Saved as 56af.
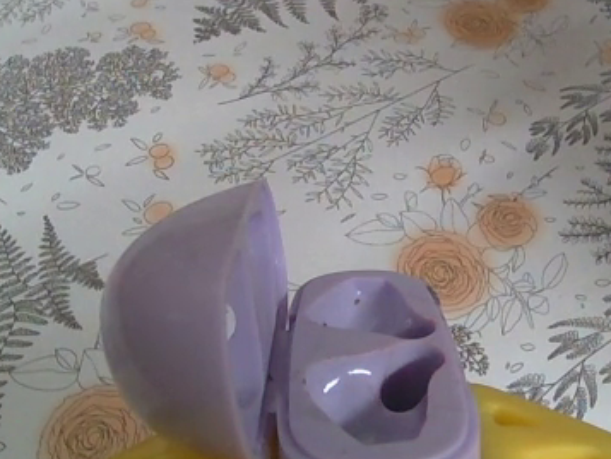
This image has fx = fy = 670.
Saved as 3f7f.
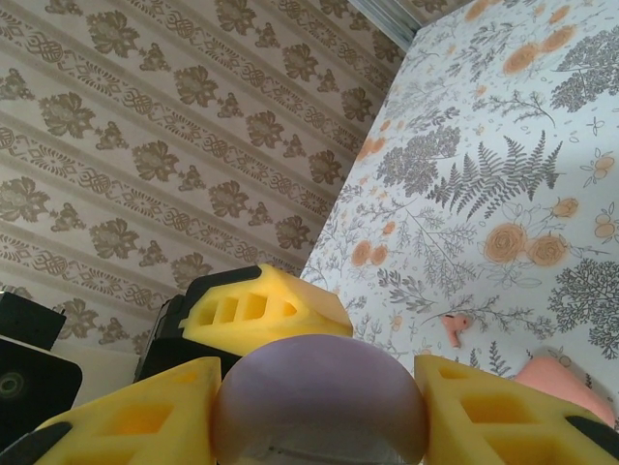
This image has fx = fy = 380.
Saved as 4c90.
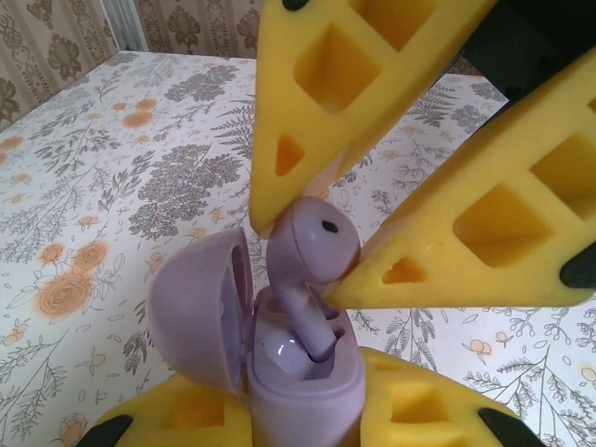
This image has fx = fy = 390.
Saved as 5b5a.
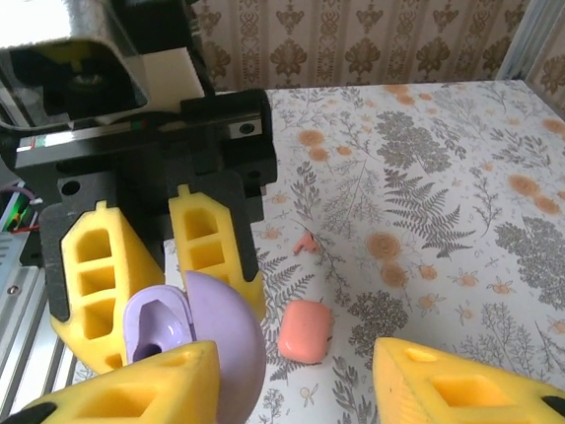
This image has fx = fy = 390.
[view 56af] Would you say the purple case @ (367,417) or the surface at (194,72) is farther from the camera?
the surface at (194,72)
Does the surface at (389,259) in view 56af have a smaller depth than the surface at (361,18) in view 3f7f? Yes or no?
yes
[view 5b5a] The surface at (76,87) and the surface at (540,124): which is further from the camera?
the surface at (540,124)
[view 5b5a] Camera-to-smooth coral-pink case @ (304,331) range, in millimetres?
around 353 mm
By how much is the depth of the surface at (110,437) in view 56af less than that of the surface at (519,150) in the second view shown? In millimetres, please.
129 mm
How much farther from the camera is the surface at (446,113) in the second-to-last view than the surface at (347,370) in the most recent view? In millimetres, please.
143 mm
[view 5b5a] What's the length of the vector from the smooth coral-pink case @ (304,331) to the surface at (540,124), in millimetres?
around 548 mm
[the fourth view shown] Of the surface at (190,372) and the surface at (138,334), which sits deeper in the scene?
the surface at (138,334)
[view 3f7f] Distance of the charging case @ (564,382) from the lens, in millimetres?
around 243 mm
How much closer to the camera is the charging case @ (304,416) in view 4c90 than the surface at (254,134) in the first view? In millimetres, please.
276 mm
